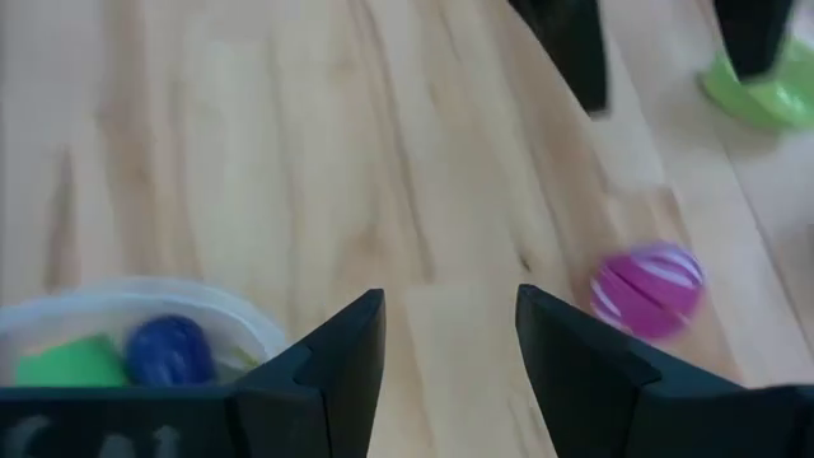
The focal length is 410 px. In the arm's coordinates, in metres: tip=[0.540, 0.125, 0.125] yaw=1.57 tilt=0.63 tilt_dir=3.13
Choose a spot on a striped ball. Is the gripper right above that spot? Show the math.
Striped ball: at (649, 291)
Where the gripper would land: (429, 330)
Offset right in the picture ≈ 0.099 m
Offset up in the picture ≈ 0.015 m
Picture right, in the arm's axes = (cos(yaw), sin(yaw)) = (cos(1.57), sin(1.57)) = (0.001, 1.000)
Picture up, in the arm's axes = (-sin(yaw), cos(yaw)) = (-1.000, 0.001)
Move = offset right × picture right + offset up × picture up = 0.099 × (0.001, 1.000) + 0.015 × (-1.000, 0.001) = (-0.015, 0.099) m
Target = tip + move = (0.540, 0.125) + (-0.015, 0.099) = (0.525, 0.224) m
Distance to move = √((-0.015)² + 0.099²) = 0.100 m
Lined up (within 0.02 m)? 0.100 ≥ 0.02, so no
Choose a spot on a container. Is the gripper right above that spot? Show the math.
Container: at (140, 298)
Where the gripper would land: (429, 330)
Offset right in the picture ≈ -0.128 m
Offset up in the picture ≈ 0.011 m
Picture right, in the arm's axes = (cos(yaw), sin(yaw)) = (cos(1.57), sin(1.57)) = (0.001, 1.000)
Picture up, in the arm's axes = (-sin(yaw), cos(yaw)) = (-1.000, 0.001)
Move = offset right × picture right + offset up × picture up = -0.128 × (0.001, 1.000) + 0.011 × (-1.000, 0.001) = (-0.011, -0.128) m
Target = tip + move = (0.540, 0.125) + (-0.011, -0.128) = (0.529, -0.003) m
Distance to move = √((-0.011)² + (-0.128)²) = 0.128 m
Lined up (within 0.02 m)? 0.128 ≥ 0.02, so no
